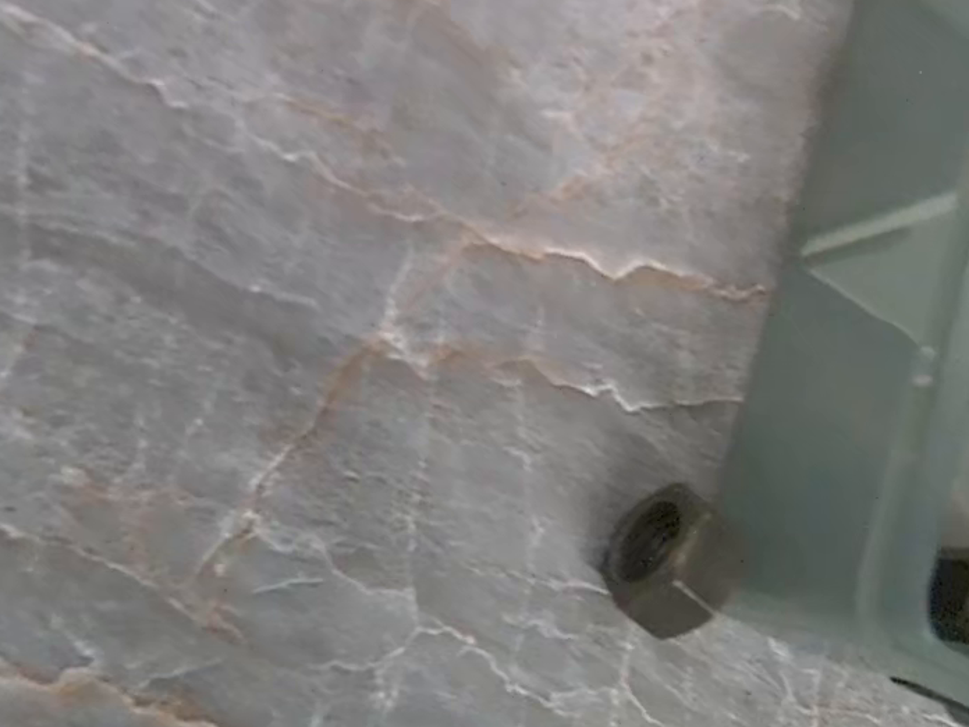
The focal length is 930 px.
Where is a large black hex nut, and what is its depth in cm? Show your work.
Pixel: (673, 556)
Edges: (619, 608), (722, 520)
Apparent span = sqrt((722 - 619)^2 + (608 - 520)^2) = 135 px
Real span: about 2.1 cm
Depth = focal length * real span / apparent span = 930 * 2.1 / 135 = 14.5 cm
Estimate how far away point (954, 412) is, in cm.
12.8
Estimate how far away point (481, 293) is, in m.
0.156
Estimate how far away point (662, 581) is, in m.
0.146
